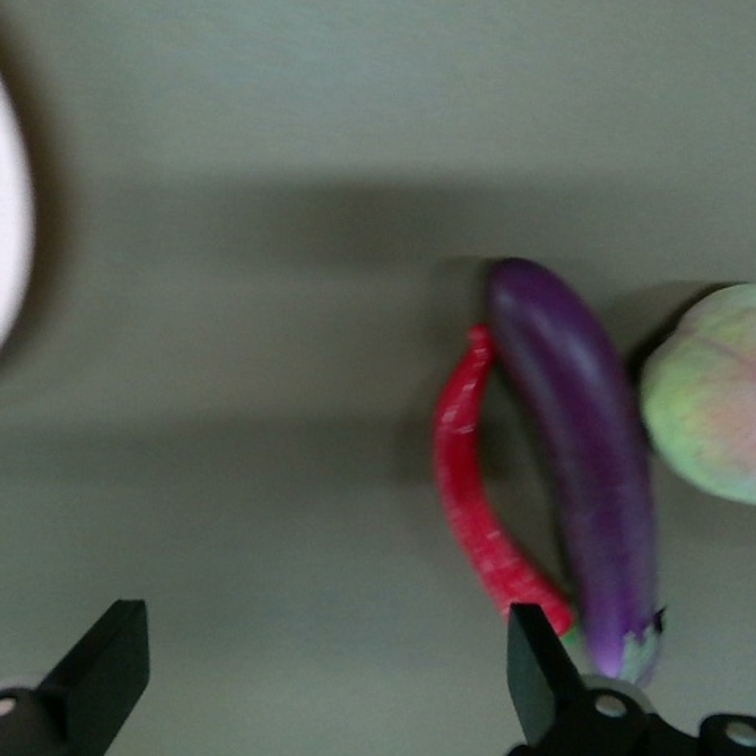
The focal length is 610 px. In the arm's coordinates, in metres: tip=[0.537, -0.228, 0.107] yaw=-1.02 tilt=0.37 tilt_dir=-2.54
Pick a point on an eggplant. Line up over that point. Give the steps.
Eggplant: at (585, 457)
Spot straight below the gripper: (338, 419)
Gap right in the image ≈ 0.096 m
Gap up in the image ≈ -0.001 m
Image right, in the arm's axes = (cos(yaw), sin(yaw)) = (cos(-1.02), sin(-1.02)) = (0.523, -0.852)
Image up, in the arm's axes = (-sin(yaw), cos(yaw)) = (0.852, 0.523)
Move = gap right · image right + gap up · image up = 0.096 · (0.523, -0.852) + (-0.001) · (0.852, 0.523) = (0.049, -0.082) m
New position = tip + move = (0.537, -0.228) + (0.049, -0.082) = (0.586, -0.310) m
Distance to move = √(0.049² + (-0.082)²) = 0.096 m
Lined up already (within 0.02 m)? 0.096 ≥ 0.02, so no
